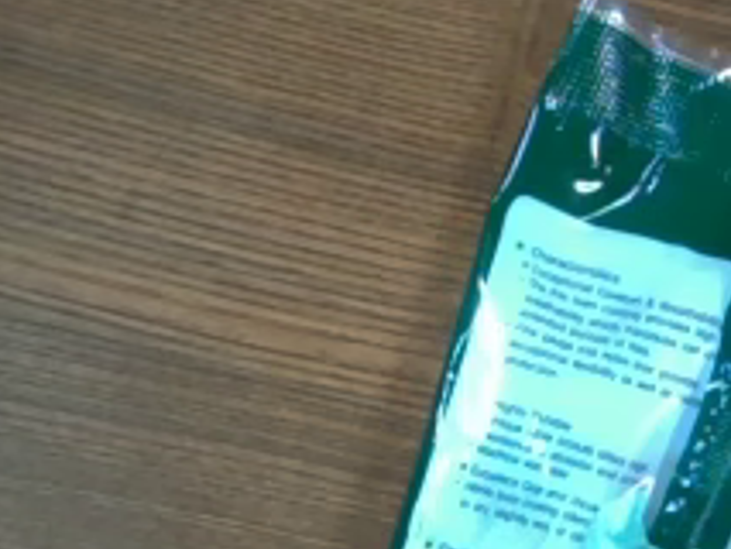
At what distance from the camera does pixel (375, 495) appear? 24.8 centimeters.
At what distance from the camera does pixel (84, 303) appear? 24.3 centimeters.
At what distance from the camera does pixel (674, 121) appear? 25.6 centimeters.
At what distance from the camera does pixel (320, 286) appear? 25.0 centimeters.
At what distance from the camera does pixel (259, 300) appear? 24.8 centimeters.
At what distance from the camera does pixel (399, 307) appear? 25.3 centimeters.
